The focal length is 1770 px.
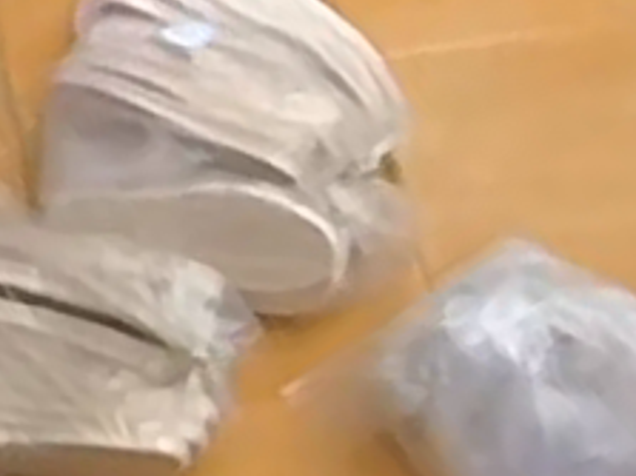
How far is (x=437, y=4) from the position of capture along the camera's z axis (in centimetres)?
210.5

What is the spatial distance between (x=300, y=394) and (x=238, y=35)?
1.271 ft

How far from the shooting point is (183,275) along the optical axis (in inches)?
65.48

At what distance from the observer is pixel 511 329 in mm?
1544

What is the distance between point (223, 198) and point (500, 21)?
0.536 meters

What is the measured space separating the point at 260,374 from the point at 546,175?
0.423m

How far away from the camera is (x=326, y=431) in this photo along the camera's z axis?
5.387ft

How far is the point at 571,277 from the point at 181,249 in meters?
0.371

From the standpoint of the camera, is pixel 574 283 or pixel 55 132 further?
pixel 55 132

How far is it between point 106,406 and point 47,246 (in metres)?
0.195

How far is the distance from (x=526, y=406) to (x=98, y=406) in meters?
0.377

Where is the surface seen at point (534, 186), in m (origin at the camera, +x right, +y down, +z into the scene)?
(0.232, -0.055, 1.900)

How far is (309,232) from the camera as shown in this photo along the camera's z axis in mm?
1712

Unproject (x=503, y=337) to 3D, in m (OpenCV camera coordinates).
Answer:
(0.161, 0.087, 1.541)

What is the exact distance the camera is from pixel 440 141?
1945 mm

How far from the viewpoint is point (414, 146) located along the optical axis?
1933 mm

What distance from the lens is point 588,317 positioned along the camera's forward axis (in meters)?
1.553

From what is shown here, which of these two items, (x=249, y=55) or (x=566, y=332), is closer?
(x=566, y=332)

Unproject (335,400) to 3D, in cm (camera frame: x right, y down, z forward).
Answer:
(1.6, 15.3, 165.9)

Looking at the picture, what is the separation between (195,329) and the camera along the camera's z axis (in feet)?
5.380
